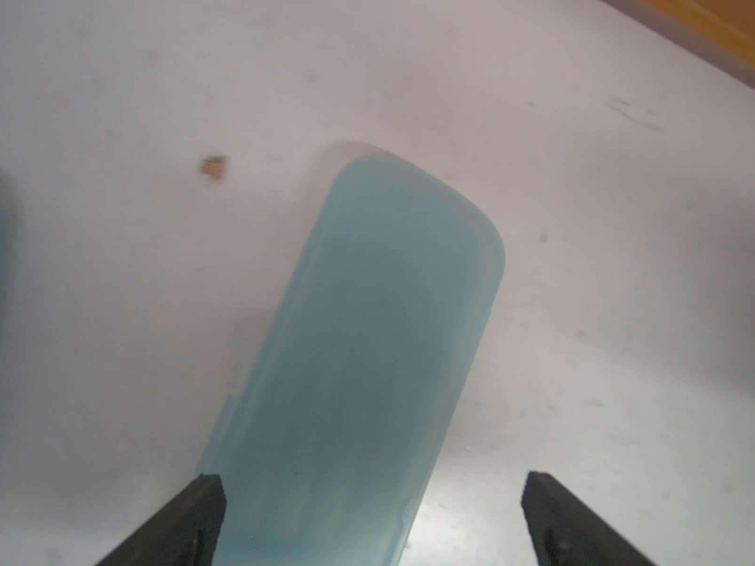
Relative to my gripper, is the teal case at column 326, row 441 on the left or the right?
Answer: Left
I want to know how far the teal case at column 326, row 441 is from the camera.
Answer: About 12.3cm
